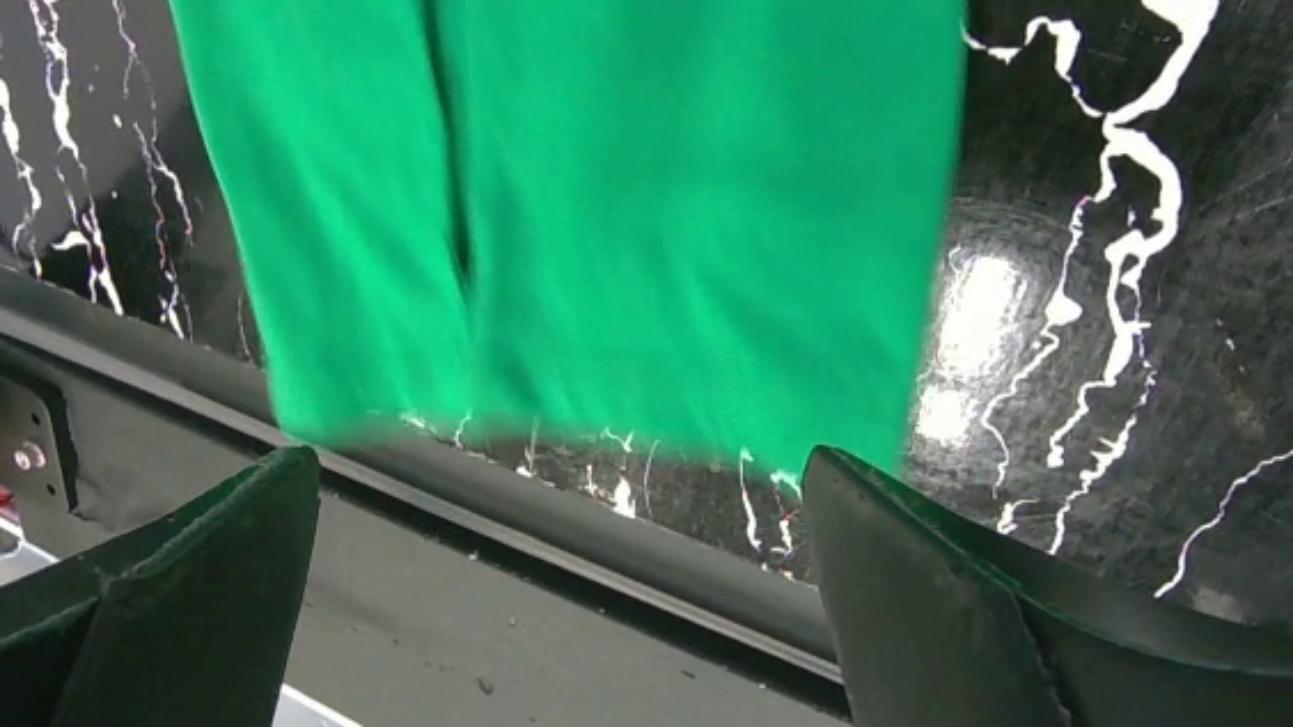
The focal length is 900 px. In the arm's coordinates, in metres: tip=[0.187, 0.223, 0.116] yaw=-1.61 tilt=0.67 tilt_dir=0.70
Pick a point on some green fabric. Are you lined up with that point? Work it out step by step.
Green fabric: pixel (576, 81)
Spot straight below the gripper: (748, 292)
Gap right in the image ≈ -0.048 m
Gap up in the image ≈ 0.051 m
Image right, in the arm's axes = (cos(yaw), sin(yaw)) = (cos(-1.61), sin(-1.61)) = (-0.039, -0.999)
Image up, in the arm's axes = (-sin(yaw), cos(yaw)) = (0.999, -0.039)
Move = gap right * image right + gap up * image up = -0.048 * (-0.039, -0.999) + 0.051 * (0.999, -0.039) = (0.053, 0.046) m
Goal = tip + move = (0.187, 0.223) + (0.053, 0.046) = (0.240, 0.269) m
Distance to move = sqrt(0.053^2 + 0.046^2) = 0.070 m
Lined up (within 0.02 m)? 0.070 >= 0.02, so no
